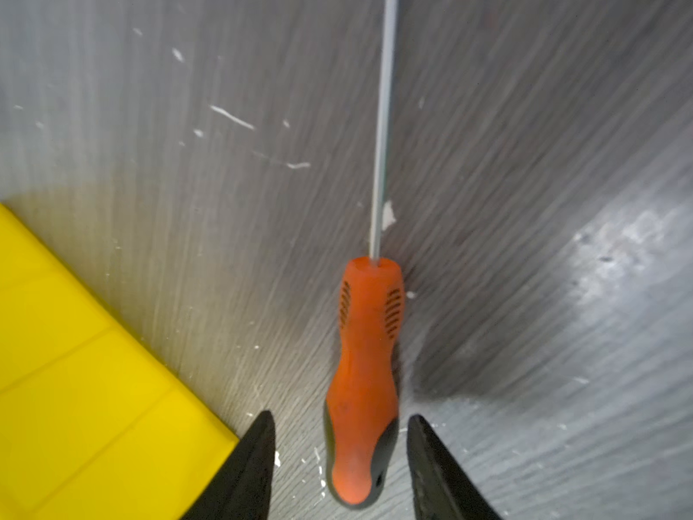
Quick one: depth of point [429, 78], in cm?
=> Approx. 6.4 centimeters.
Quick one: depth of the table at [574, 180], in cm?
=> Approx. 6.1 centimeters.
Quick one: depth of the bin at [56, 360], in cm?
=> Approx. 13.8 centimeters.
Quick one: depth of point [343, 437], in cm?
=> Approx. 9.0 centimeters.
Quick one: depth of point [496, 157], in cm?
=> Approx. 6.5 centimeters.
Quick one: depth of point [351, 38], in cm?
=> Approx. 6.7 centimeters.
